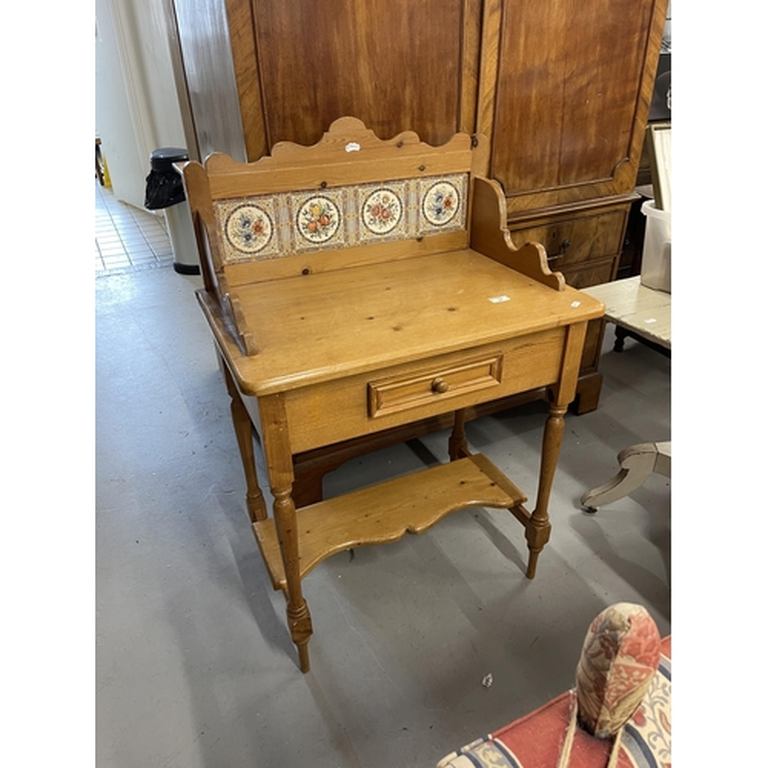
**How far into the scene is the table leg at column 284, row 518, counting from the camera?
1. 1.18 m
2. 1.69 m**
2.

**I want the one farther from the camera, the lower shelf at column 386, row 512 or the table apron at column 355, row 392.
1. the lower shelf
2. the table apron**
1.

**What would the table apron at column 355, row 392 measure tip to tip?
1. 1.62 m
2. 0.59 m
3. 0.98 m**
2.

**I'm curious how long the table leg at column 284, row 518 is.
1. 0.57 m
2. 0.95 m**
1.

